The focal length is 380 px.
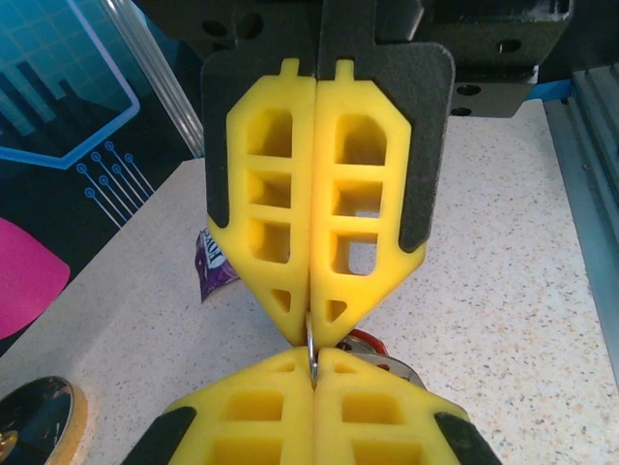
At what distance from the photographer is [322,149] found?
0.078 metres

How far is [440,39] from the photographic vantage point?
0.300 feet

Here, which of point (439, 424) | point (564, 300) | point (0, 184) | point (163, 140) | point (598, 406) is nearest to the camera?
point (439, 424)

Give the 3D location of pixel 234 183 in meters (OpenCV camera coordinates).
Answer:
(-0.017, -0.011, 0.085)

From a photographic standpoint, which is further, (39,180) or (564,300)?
(39,180)

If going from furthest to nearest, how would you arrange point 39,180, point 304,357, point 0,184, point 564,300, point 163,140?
point 163,140, point 39,180, point 0,184, point 564,300, point 304,357

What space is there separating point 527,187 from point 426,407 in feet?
1.389

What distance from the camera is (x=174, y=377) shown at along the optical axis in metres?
0.390

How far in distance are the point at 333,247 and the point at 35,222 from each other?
655mm

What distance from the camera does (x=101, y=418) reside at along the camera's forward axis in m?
0.381

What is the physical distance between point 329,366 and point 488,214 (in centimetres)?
38.0

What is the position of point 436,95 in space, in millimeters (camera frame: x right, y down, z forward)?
(24, -26, 71)

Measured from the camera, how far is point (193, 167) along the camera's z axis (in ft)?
2.650

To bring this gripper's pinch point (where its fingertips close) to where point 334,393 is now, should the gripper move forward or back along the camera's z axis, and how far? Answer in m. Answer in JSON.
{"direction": "back", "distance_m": 0.023}

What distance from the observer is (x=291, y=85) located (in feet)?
0.253

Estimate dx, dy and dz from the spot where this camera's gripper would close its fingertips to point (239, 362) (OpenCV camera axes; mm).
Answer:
(-71, 96, 281)

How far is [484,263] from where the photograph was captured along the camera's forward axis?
0.360 m

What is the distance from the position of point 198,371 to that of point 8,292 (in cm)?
18.1

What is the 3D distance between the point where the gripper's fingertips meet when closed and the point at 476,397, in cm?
23.5

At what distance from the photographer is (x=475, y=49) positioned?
94mm

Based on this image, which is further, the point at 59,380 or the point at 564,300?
the point at 59,380

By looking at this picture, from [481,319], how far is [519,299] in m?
0.037

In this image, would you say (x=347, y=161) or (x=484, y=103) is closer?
(x=347, y=161)

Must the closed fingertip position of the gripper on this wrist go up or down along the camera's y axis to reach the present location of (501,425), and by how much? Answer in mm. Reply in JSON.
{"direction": "down", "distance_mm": 98}

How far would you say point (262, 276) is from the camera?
8.9 centimetres

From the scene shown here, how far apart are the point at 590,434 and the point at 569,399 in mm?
22

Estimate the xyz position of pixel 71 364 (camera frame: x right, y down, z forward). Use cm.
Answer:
(-29.6, 16.4, 46.2)
